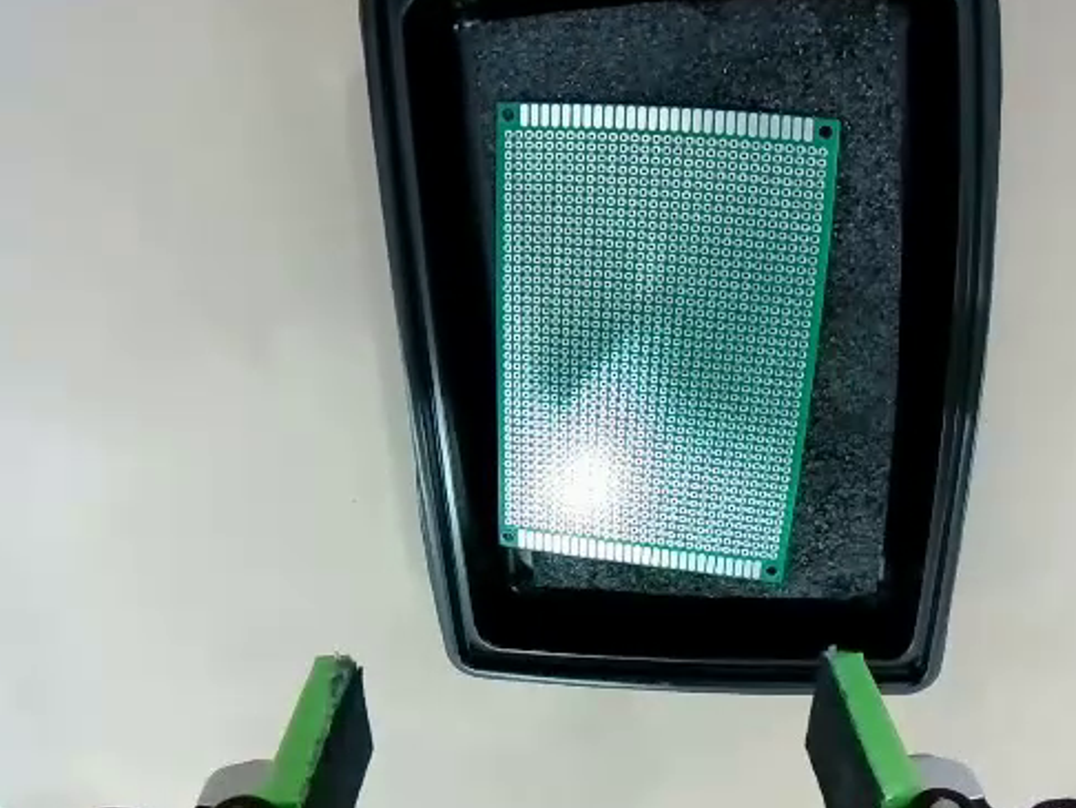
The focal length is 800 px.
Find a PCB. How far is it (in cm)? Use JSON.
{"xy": [663, 333], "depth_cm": 19.5}
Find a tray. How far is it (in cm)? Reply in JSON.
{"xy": [423, 302], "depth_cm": 18.9}
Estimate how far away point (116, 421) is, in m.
0.254
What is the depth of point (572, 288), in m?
0.195
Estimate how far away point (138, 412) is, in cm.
25.0
